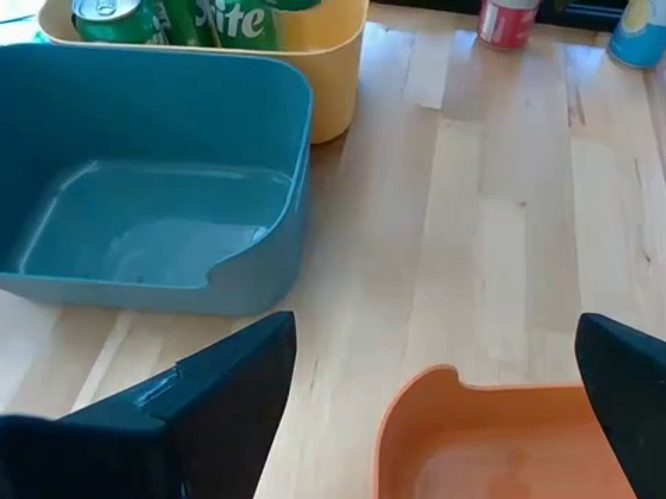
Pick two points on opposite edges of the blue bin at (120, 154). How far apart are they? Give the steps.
Physical size ~ 20.0 cm
Edges: (110, 305), (124, 49)
Apparent size = sqrt((124 - 110)**2 + (305 - 49)**2) = 256 px
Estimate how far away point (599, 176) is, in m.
0.46
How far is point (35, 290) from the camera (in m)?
0.32
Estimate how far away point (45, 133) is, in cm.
39.8
